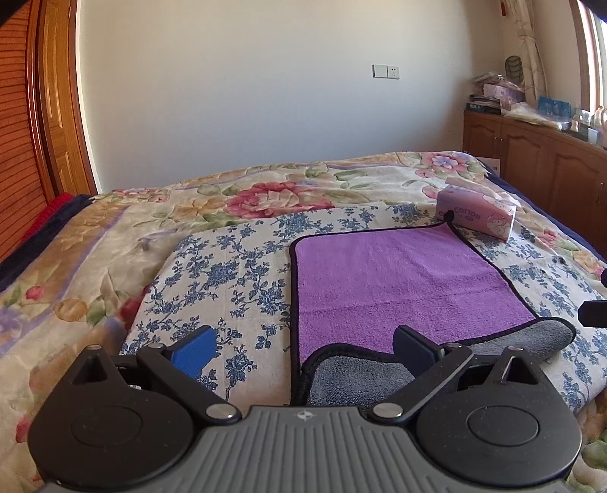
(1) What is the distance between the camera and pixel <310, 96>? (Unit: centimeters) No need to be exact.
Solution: 146 centimeters from the camera.
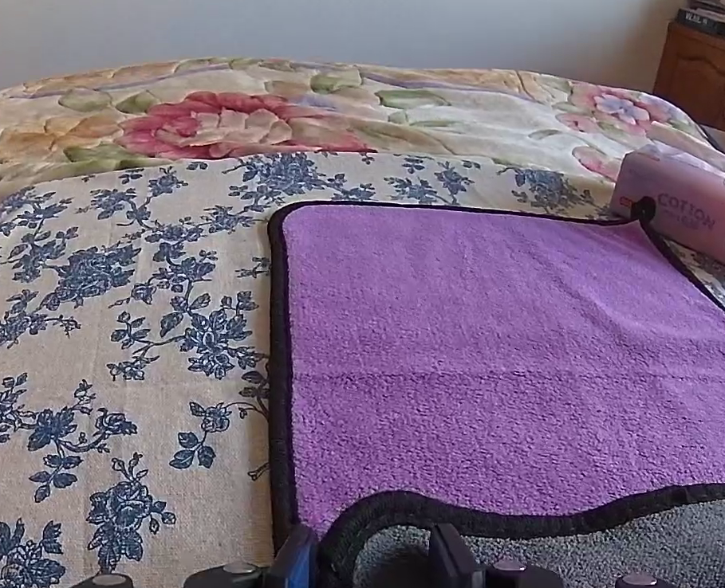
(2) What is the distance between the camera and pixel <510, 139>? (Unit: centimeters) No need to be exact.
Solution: 69 centimeters from the camera.
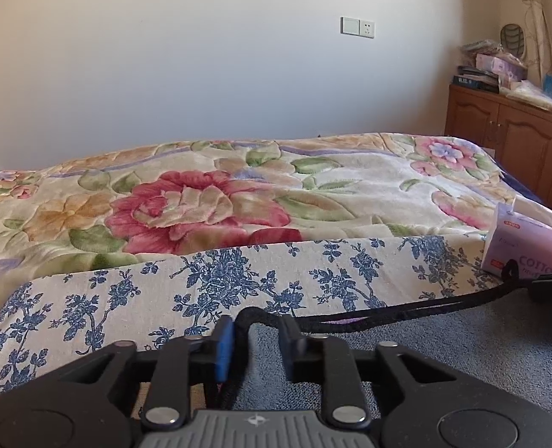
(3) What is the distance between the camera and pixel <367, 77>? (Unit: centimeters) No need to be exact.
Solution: 141 centimeters from the camera.
